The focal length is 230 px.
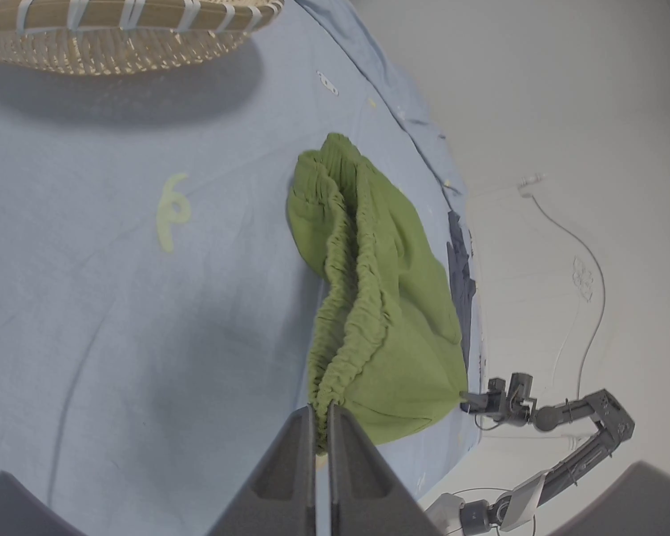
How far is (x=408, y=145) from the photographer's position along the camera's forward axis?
62.1cm

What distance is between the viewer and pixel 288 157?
215 millimetres

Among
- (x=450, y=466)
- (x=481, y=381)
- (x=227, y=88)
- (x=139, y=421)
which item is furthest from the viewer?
(x=481, y=381)

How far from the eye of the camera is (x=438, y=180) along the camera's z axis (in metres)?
0.846

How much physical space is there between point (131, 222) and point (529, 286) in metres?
1.346

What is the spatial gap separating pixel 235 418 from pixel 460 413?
68.3 cm

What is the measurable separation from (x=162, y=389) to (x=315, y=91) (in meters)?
0.381

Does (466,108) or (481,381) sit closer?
(481,381)

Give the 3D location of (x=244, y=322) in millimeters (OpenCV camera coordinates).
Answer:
(-61, 36, 144)

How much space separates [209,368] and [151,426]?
0.048m

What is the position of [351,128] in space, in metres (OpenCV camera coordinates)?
(0.029, -0.226, 0.347)

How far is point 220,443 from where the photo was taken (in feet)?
0.350

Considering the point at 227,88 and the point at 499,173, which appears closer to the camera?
the point at 227,88

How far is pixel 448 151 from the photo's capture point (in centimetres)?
84.4

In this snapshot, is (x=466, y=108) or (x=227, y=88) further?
(x=466, y=108)

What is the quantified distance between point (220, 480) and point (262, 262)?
15.4cm

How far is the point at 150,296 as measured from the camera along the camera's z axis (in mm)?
102

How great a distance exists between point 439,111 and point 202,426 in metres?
1.985

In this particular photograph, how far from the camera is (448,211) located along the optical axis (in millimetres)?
879

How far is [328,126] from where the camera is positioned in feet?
0.952

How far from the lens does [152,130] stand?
0.379ft

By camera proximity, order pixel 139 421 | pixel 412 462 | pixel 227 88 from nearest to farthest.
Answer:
pixel 139 421 → pixel 227 88 → pixel 412 462

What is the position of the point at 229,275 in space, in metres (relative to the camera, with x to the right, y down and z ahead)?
(-0.070, 0.004, 0.144)
